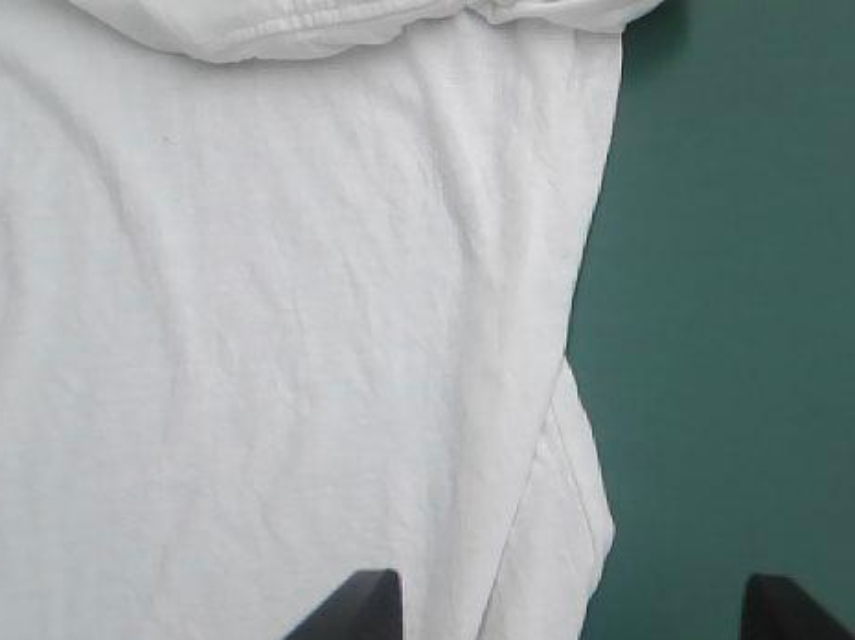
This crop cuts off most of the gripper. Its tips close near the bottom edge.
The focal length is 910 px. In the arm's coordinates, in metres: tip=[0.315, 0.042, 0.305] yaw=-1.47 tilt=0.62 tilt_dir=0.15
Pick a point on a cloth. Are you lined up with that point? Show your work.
Cloth: at (274, 285)
Where the gripper would land, going straight down: (582, 637)
Gap right in the picture ~ -0.126 m
Gap up in the picture ~ 0.136 m
Picture right, in the arm's axes = (cos(yaw), sin(yaw)) = (cos(-1.47), sin(-1.47)) = (0.101, -0.995)
Picture up, in the arm's axes = (-sin(yaw), cos(yaw)) = (0.995, 0.101)
Move = gap right * picture right + gap up * picture up = -0.126 * (0.101, -0.995) + 0.136 * (0.995, 0.101) = (0.123, 0.139) m
Target = tip + move = (0.315, 0.042) + (0.123, 0.139) = (0.438, 0.181) m
Distance to move = sqrt(0.123**2 + 0.139**2) = 0.186 m
Lined up (within 0.02 m)? 0.186 >= 0.02, so no
